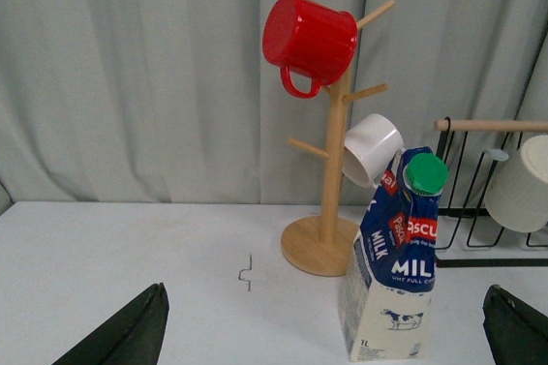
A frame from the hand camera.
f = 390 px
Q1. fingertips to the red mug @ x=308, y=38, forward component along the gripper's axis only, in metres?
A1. 0.295 m

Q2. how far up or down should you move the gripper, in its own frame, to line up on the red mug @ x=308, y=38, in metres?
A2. up 0.027 m

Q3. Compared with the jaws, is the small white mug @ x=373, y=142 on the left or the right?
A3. right

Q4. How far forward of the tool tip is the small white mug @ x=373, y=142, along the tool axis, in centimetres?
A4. 35.1 cm

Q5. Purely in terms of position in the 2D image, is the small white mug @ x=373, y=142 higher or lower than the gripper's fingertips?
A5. higher

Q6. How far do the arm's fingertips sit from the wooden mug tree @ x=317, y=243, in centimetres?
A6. 41.7 cm

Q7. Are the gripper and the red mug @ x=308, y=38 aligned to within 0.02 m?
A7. no

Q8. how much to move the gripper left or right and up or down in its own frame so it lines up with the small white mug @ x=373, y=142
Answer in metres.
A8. right 0.096 m / down 0.092 m

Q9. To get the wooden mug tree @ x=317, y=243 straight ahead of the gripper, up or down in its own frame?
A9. down

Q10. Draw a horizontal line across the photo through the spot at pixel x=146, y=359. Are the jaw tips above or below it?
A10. above

